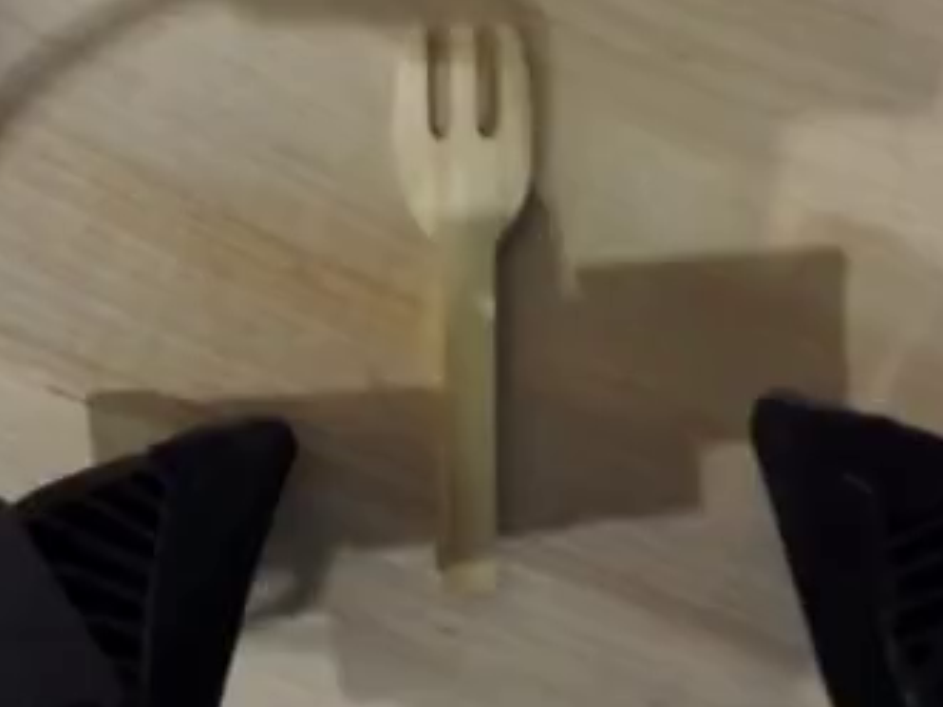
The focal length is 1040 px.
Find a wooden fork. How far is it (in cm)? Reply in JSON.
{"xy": [460, 75], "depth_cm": 18.7}
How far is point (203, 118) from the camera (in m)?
0.187
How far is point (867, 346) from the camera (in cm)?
21.3
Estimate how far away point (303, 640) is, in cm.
22.3
